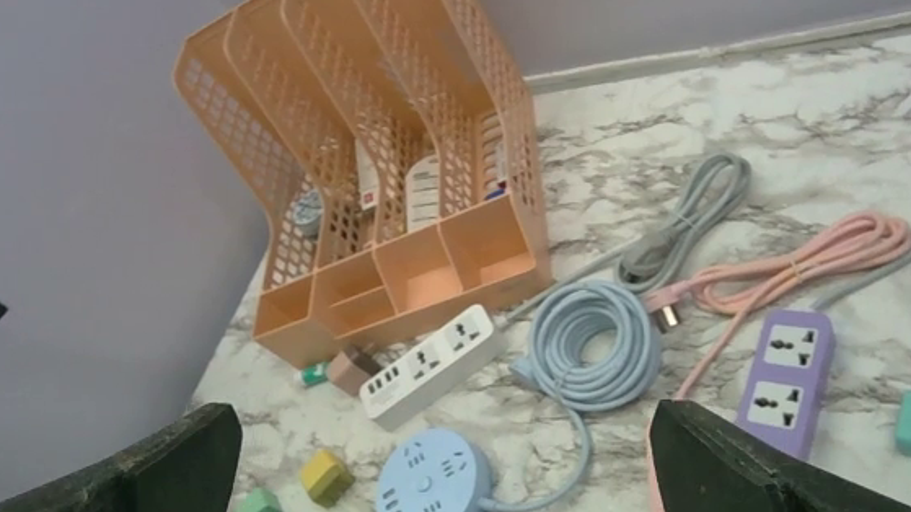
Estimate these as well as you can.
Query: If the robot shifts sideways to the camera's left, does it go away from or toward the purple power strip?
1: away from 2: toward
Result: 1
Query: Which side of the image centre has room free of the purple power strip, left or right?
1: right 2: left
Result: 2
